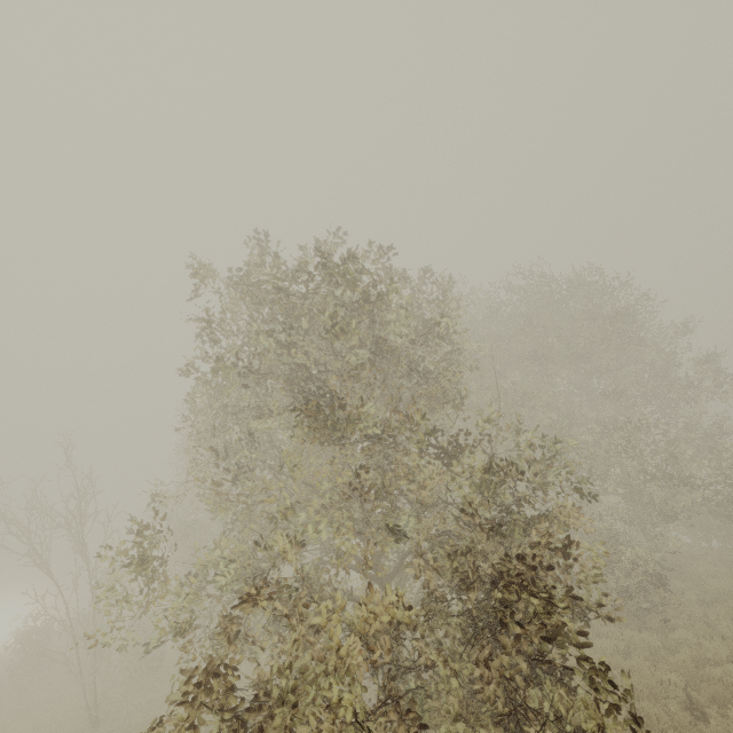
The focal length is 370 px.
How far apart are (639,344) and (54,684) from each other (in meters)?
33.9

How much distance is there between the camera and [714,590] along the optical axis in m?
13.0

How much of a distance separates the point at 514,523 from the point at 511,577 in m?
2.50

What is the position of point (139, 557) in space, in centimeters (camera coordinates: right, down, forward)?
(-386, 324, 622)

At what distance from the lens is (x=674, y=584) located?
1398 centimetres

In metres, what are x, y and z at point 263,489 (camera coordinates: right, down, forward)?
(-1.93, 2.32, 6.91)

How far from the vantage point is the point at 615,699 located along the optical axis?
395 centimetres

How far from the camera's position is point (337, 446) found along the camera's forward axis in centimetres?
572

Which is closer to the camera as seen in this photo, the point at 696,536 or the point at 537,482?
the point at 537,482

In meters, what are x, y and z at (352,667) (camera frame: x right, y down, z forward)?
(-0.13, 2.80, 3.41)

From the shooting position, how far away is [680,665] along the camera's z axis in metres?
9.70

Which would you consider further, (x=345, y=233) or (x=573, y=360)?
(x=573, y=360)

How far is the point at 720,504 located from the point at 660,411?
6794mm

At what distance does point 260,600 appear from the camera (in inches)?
174

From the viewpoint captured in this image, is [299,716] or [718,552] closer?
[299,716]

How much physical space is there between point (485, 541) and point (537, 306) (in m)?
15.0

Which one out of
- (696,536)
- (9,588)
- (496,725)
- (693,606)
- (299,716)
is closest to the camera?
(299,716)

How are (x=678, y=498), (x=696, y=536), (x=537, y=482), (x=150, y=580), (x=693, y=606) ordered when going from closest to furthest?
(x=150, y=580), (x=537, y=482), (x=693, y=606), (x=678, y=498), (x=696, y=536)

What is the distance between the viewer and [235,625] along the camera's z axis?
14.5 ft

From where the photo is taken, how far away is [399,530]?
16.7 ft

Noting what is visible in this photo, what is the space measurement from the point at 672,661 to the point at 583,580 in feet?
26.8

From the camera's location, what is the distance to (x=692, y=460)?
15.9 m
